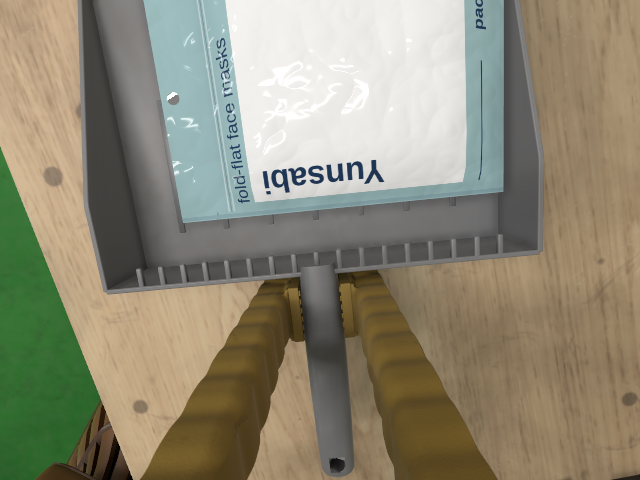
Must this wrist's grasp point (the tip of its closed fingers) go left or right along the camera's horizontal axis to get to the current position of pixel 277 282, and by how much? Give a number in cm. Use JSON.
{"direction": "left", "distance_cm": 2.8}

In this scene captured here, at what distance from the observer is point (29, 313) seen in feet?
4.08

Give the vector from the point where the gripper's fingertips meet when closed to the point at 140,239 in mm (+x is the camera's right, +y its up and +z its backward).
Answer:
(-123, 35, -7)

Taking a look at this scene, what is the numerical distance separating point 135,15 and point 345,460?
29.2 cm

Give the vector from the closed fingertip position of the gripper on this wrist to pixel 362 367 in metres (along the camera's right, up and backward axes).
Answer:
(0.031, -0.066, -0.045)

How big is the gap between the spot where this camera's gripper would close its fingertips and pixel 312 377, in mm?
54

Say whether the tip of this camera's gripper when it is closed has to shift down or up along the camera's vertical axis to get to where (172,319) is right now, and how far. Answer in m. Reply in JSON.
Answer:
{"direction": "down", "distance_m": 0.027}

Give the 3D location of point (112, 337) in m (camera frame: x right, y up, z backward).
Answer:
(-0.162, -0.076, -0.276)

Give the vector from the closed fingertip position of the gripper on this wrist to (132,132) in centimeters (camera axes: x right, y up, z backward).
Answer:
(-12.2, 10.3, 0.6)

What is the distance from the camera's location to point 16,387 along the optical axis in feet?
4.26

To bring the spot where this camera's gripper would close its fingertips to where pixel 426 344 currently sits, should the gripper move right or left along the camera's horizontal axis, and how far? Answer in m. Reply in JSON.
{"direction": "right", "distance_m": 0.080}

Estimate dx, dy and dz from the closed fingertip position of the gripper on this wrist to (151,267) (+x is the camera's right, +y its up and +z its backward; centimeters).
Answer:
(-11.8, 1.5, -1.2)

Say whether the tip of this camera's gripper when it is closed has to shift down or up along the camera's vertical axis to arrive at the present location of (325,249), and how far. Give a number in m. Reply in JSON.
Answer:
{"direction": "up", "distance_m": 0.028}

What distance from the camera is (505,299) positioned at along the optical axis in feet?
0.86

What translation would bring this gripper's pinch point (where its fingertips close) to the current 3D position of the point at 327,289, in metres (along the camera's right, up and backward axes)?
(0.002, 0.007, 0.039)

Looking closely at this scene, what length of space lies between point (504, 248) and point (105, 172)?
0.772 ft

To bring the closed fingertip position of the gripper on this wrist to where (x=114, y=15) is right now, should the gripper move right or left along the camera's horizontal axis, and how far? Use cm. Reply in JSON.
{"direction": "left", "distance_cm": 12.6}

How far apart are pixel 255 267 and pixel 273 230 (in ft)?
0.11

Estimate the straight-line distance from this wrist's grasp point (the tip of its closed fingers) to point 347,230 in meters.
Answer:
0.04

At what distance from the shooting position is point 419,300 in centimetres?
26.5
